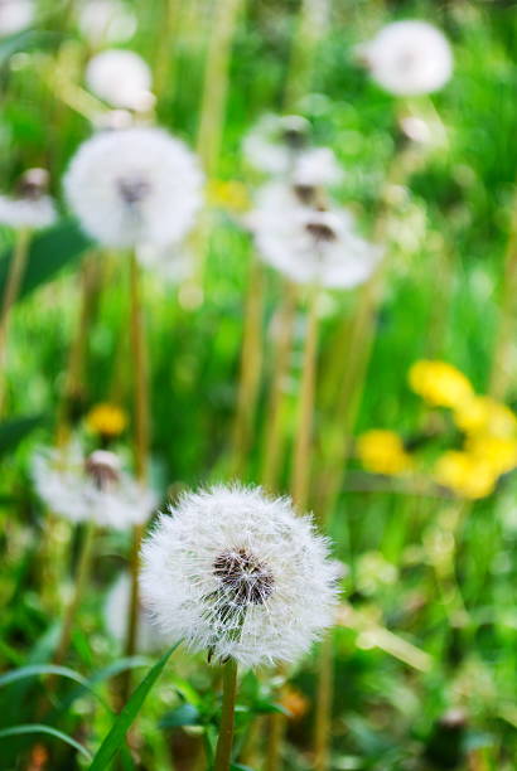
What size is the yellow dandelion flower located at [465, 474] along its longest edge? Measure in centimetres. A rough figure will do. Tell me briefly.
It comes to about 3 cm.
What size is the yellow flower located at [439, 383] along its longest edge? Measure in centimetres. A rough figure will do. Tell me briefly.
It comes to about 3 cm.
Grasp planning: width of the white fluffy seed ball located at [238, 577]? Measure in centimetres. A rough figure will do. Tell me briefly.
Something like 4 cm.
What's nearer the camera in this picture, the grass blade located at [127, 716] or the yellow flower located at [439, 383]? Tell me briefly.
Closer: the grass blade
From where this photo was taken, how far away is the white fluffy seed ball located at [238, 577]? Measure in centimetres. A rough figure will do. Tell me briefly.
38 cm from the camera.
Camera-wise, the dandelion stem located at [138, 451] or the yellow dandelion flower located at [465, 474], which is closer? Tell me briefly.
The dandelion stem, I think.
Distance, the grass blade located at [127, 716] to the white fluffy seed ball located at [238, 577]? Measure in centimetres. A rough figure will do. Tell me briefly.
Straight line: 5 cm.
